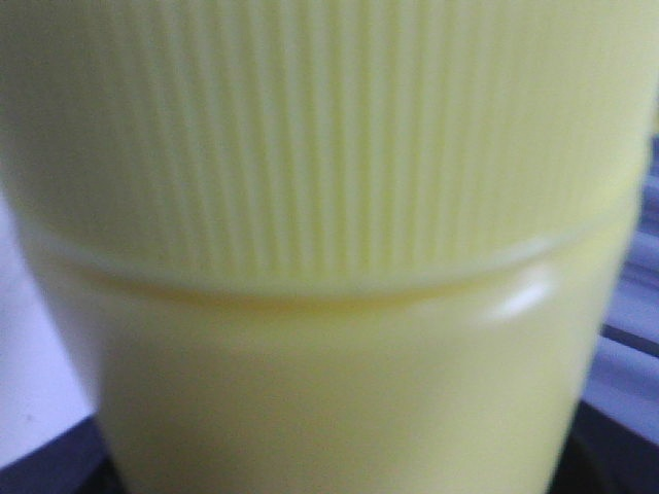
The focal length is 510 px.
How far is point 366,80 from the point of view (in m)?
0.076

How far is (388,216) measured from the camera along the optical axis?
0.291 ft

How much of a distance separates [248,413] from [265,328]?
15mm

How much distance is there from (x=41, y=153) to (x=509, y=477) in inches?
2.82

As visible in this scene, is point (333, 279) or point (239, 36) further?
point (333, 279)

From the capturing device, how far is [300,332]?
0.071 m

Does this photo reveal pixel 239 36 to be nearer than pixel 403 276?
Yes

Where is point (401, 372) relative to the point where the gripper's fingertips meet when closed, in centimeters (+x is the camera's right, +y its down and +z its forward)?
(0.7, -1.4, -4.9)

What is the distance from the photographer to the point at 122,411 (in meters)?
0.065

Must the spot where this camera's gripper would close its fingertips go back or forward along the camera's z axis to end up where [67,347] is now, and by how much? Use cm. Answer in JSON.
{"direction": "forward", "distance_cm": 11.4}

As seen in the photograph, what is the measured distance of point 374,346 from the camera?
0.228 ft

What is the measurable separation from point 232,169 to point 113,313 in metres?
0.026

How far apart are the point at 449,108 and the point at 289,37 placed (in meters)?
0.030

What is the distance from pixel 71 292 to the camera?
0.077 m

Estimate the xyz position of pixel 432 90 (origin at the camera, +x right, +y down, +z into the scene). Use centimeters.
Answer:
(1.7, -2.3, 8.1)

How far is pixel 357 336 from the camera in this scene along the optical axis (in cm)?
7.5

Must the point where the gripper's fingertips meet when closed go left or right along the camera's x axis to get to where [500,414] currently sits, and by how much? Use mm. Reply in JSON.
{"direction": "right", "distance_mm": 21}

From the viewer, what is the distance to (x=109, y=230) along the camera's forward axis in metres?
0.068

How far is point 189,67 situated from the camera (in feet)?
0.198

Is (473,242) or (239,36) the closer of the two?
(239,36)

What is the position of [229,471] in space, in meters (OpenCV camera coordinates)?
(-0.013, 0.031, 0.066)

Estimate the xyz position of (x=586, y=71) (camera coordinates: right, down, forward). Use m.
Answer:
(0.034, -0.021, 0.067)

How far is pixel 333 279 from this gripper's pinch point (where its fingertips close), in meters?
0.037

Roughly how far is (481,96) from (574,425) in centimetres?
5.3

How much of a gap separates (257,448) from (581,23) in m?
0.069
